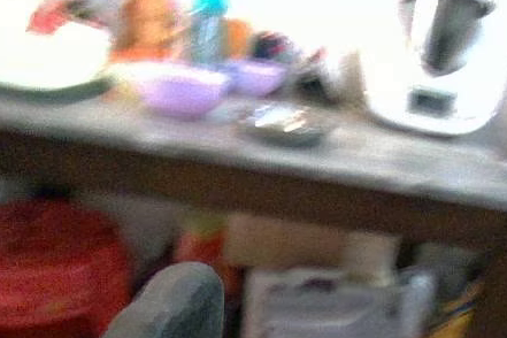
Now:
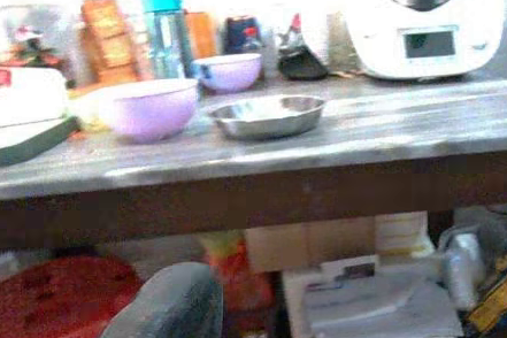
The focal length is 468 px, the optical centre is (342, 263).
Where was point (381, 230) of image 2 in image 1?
[349, 254]
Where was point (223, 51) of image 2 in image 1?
[251, 59]
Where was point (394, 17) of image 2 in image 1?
[408, 73]
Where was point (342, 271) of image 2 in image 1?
[305, 282]
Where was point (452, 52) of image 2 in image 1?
[446, 115]
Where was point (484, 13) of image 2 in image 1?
[482, 90]
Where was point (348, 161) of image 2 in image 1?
[341, 180]
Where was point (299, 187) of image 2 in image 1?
[293, 192]
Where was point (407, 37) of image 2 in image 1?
[414, 92]
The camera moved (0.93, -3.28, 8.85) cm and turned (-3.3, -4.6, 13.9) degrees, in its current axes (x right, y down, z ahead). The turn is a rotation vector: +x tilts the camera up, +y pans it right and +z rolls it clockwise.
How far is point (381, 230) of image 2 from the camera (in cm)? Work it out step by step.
Match in image 1: (349, 254)
Lens distortion: small
With the camera's turn undone = (349, 254) rotated by (3.3, 4.6, -13.9) degrees = (381, 221)
Parallax in y = 221 - 230 = -9 px, too small to triangulate
Estimated depth ≈ 113.4 cm
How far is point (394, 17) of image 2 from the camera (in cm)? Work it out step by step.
Match in image 1: (408, 73)
Lens distortion: small
With the camera's turn undone = (408, 73) rotated by (3.3, 4.6, -13.9) degrees = (396, 23)
Parallax in y = 23 - 17 = 6 px, too small to triangulate
Estimated depth ≈ 86.4 cm
